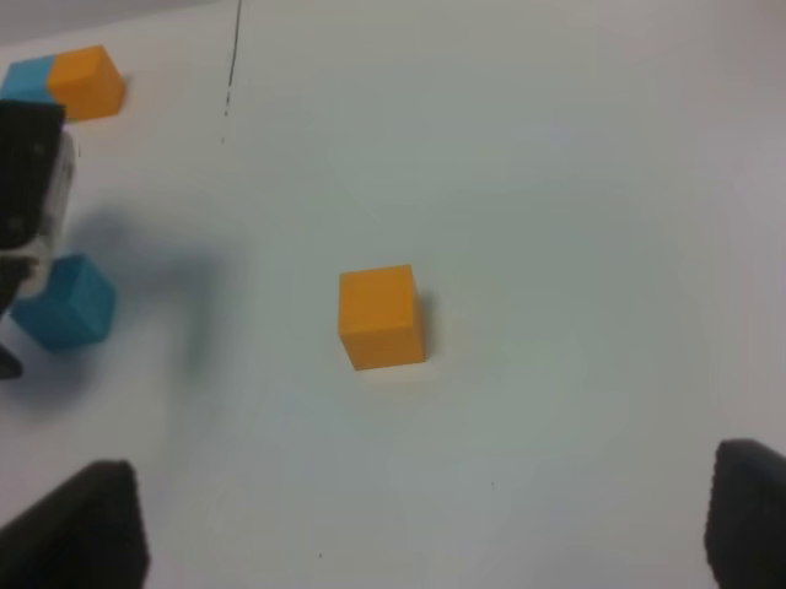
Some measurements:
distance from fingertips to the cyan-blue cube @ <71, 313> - 0.305 m
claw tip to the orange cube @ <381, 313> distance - 0.214 m
